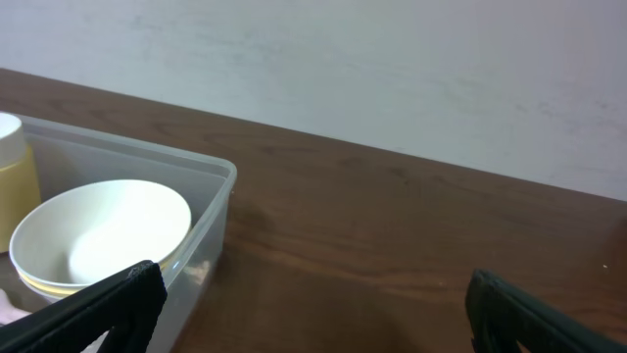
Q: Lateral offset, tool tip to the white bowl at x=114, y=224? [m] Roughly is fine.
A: left by 0.17 meters
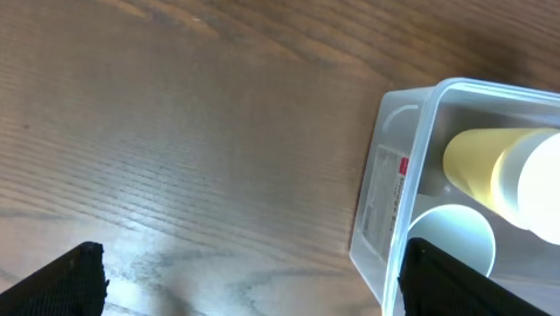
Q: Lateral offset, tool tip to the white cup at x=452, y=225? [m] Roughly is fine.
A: right by 0.16 meters
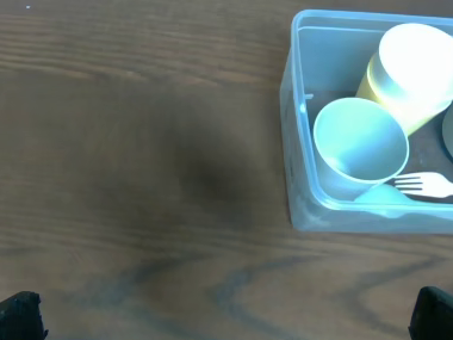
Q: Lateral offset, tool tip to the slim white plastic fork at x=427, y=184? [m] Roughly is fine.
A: right by 0.20 meters
